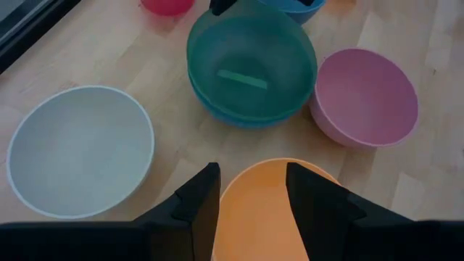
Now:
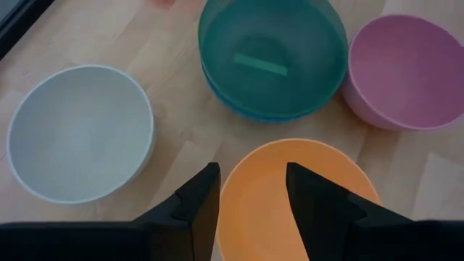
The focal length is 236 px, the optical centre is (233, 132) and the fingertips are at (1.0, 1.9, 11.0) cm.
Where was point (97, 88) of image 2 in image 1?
[99, 108]
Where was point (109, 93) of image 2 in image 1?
[110, 112]
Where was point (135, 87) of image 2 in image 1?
[135, 106]
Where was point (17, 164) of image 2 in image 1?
[17, 180]
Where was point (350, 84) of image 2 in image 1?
[317, 105]
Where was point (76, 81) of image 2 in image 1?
[79, 101]
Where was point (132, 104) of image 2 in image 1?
[132, 122]
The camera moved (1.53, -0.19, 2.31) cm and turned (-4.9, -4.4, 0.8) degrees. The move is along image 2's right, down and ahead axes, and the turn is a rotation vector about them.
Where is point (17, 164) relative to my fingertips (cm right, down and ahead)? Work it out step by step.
In image 1: (17, 180)
Lens distortion: small
With the camera's turn undone = (17, 180) rotated by (4.9, 4.4, -0.8) degrees = (51, 160)
Disparity in x = 51 − 17 = 34 px
Pixels from centre = 51 − 233 = -182 px
Depth = (focal length × move right − pixels from centre × move ahead) ÷ disparity = (236 × 1.53 − (-182) × 2.31) ÷ 34 = (361.08 − (-420.42)) ÷ 34 = 781.5 ÷ 34 = 23.0 cm
Right of the camera ≈ -21.4 cm
Down from the camera ≈ 3.1 cm
Offset = (right, down, depth) − fingertips = (-21.4, 3.1, 23.0) − (1.0, 1.9, 11.0) = (-22.4, 1.2, 12.0) cm
Is that point where the fingertips would close? no
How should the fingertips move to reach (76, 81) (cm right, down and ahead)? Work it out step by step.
In image 1: (79, 101)
Lens distortion: small
With the camera's turn undone = (79, 101) rotated by (4.9, 4.4, -0.8) degrees = (101, 84)
Disparity in x = 101 − 76 = 25 px
Pixels from centre = 101 − 233 = -132 px
Depth = (focal length × move right − pixels from centre × move ahead) ÷ disparity = (236 × 1.53 − (-132) × 2.31) ÷ 25 = (361.08 − (-304.92)) ÷ 25 = 666 ÷ 25 = 26.6 cm
Right of the camera ≈ -18.0 cm
Down from the camera ≈ -5.9 cm
Offset = (right, down, depth) − fingertips = (-18.0, -5.9, 26.6) − (1.0, 1.9, 11.0) = (-19.0, -7.8, 15.6) cm
Is that point where the fingertips would close? no
